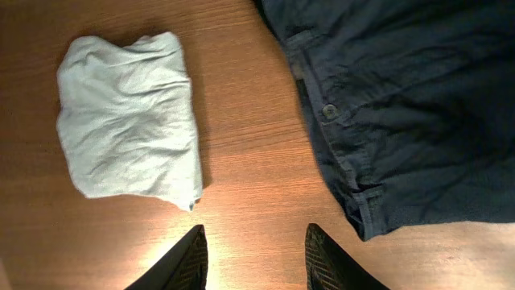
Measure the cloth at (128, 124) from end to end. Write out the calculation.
Real size ≈ 21.4 cm
Edges: (125, 47), (131, 193)
Size in pixels = √((131 − 125)² + (193 − 47)²) = 146 px
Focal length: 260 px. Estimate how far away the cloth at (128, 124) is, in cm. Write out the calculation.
Distance from the camera = focal length × real size ÷ size in pixels = 260 × 21.4 ÷ 146 = 38.1 cm
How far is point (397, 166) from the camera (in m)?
0.34
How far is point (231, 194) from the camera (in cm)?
40.1
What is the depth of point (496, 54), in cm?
29.9
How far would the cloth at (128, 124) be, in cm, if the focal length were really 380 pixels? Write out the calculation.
Distance from the camera = focal length × real size ÷ size in pixels = 380 × 21.4 ÷ 146 = 55.7 cm
